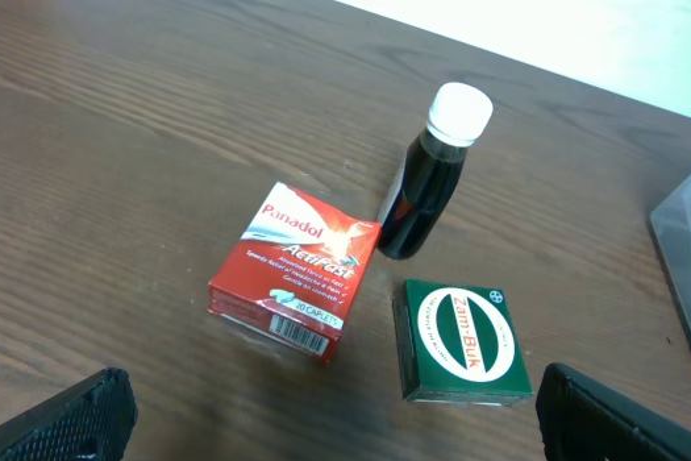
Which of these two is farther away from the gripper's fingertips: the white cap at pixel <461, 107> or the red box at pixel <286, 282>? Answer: white cap
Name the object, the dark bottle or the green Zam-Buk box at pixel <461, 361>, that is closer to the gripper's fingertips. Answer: green Zam-Buk box
